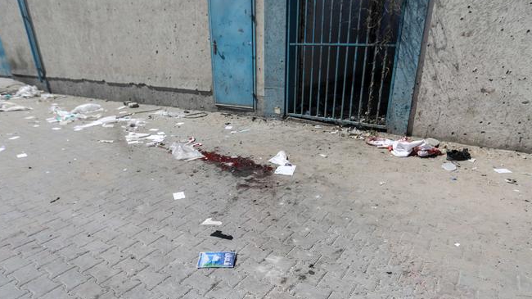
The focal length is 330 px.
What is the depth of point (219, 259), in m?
2.51
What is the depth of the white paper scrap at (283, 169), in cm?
414.5
